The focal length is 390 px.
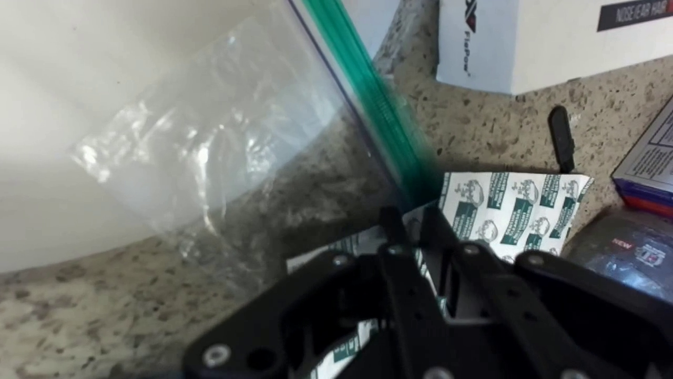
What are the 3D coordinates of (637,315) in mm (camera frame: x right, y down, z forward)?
(73, 31, 95)

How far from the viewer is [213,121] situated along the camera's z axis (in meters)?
0.136

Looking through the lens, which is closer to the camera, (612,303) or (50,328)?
(612,303)

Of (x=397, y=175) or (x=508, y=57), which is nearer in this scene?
(x=508, y=57)

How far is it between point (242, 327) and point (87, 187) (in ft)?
0.249

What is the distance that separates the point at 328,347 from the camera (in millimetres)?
116

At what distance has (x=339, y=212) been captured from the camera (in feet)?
0.566

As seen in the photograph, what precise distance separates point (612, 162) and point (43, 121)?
30.8 centimetres

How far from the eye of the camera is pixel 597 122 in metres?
0.236

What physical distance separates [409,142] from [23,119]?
138 millimetres

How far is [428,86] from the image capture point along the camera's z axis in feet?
0.556

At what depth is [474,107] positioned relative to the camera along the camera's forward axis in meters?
0.186

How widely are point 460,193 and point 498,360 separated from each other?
111 mm

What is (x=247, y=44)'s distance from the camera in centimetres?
13.1

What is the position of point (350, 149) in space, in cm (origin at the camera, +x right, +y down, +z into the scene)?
(0.5, -1.7, 16.3)

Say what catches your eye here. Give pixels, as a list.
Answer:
- clear bag [226,142]

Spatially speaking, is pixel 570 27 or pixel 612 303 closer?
pixel 612 303

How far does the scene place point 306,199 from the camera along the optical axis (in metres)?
0.162
